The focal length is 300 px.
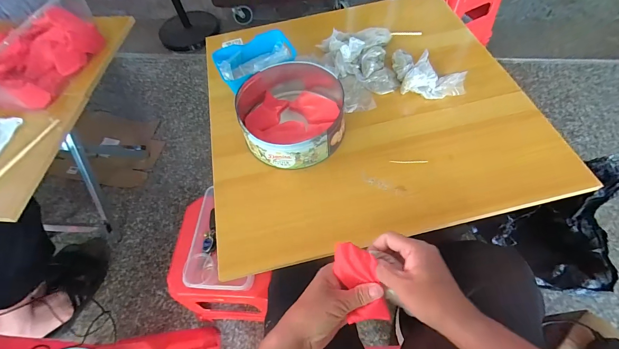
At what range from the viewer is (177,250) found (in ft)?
2.300

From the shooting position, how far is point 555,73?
1.282m

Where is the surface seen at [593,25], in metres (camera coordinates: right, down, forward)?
(1.431, -0.752, 1.493)

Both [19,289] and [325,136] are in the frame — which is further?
[19,289]

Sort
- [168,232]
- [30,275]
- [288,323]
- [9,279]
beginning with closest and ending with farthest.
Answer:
[288,323], [9,279], [30,275], [168,232]

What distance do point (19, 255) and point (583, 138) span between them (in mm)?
1779

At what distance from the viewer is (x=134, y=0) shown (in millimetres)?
1876

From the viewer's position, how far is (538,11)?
5.114 feet

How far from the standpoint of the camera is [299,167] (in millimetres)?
511

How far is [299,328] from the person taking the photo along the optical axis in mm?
318

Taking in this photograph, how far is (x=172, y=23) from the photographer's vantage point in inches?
60.81

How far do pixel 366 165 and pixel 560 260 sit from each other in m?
0.448

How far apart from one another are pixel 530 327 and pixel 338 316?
0.291 metres

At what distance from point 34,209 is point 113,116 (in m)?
0.813

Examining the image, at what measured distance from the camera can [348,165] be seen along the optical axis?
0.509 meters

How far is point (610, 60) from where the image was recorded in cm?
133.0

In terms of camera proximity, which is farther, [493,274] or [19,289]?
[19,289]

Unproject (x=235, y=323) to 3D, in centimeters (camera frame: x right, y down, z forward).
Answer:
(-21.6, 43.8, 87.0)

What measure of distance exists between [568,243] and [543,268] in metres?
0.094

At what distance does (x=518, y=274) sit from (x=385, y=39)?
502mm

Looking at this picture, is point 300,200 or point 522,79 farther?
point 522,79

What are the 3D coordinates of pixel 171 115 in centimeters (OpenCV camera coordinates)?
(-62.1, -26.5, 133.2)

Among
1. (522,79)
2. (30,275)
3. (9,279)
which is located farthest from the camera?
(522,79)
